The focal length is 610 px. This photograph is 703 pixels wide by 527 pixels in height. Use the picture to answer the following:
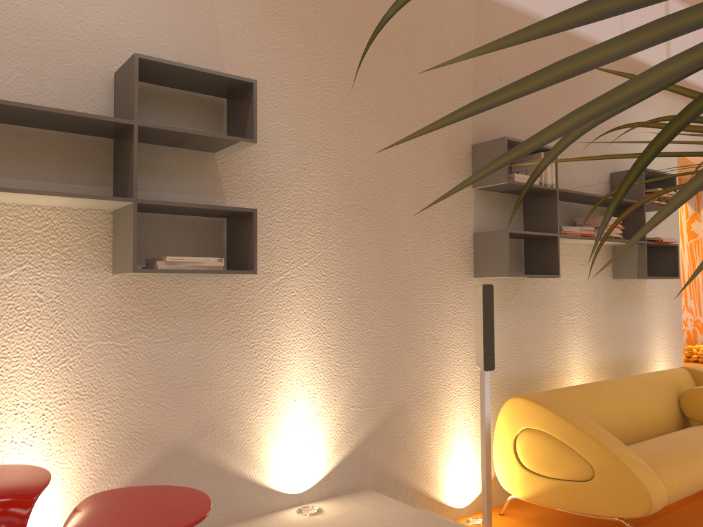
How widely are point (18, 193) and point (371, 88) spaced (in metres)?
1.83

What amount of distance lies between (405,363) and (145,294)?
143cm

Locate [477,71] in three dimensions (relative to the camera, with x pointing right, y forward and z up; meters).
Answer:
(0.76, 3.67, 1.16)

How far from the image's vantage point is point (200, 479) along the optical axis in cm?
252

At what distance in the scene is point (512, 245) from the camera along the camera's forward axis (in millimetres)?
3804

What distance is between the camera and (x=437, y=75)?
11.4 feet

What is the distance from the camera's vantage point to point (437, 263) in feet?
11.2

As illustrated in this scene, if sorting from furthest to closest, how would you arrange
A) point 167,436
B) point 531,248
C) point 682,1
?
point 682,1 > point 531,248 > point 167,436

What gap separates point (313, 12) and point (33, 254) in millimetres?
1710

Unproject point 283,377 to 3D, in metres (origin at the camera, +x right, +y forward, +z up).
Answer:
(-0.31, 2.78, -0.52)

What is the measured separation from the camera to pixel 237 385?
2.64 m

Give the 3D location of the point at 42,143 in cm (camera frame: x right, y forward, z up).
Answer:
(-112, 222, 44)

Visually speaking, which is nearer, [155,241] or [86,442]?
[86,442]

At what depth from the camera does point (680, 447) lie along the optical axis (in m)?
3.32

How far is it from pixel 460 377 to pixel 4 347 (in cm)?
231

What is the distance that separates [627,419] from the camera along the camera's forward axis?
12.3 feet

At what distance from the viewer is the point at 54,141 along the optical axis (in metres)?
2.24

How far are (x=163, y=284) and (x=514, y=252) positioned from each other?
2.24 m

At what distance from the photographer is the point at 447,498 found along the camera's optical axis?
338 cm

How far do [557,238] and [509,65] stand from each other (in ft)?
3.76

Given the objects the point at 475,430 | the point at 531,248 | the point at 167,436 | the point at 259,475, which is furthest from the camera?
the point at 531,248

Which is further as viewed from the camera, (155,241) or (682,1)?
(682,1)
